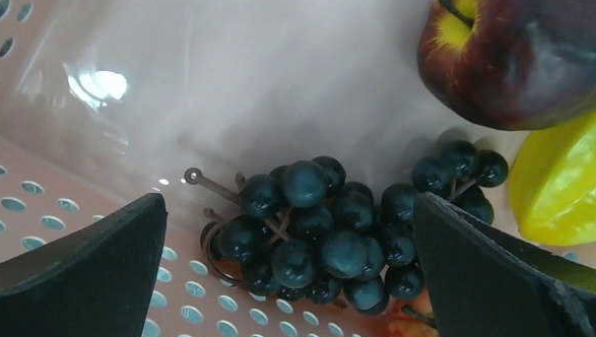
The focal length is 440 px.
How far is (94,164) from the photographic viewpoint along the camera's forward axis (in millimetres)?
192

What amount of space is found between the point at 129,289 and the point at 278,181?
3.16 inches

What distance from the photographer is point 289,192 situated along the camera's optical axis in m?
0.17

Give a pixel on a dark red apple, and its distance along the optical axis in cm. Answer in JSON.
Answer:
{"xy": [530, 27], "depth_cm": 14.3}

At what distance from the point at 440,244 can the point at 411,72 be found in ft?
0.34

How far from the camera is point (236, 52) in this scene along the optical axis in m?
0.18

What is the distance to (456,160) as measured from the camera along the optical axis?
0.658 feet

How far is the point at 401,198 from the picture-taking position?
0.629ft

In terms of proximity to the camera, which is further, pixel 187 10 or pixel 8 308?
pixel 187 10

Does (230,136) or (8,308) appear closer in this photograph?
(8,308)

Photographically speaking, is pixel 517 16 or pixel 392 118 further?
pixel 392 118

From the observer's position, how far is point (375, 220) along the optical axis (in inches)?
7.65

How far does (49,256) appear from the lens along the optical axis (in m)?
0.09

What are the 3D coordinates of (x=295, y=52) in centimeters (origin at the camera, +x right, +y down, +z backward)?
(-0.1, -5.1, -19.0)

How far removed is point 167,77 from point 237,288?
95 millimetres

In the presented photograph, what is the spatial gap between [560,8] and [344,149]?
0.10 m

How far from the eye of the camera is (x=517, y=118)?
158mm

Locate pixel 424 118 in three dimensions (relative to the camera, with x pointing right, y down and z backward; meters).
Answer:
(0.061, -0.024, -0.210)
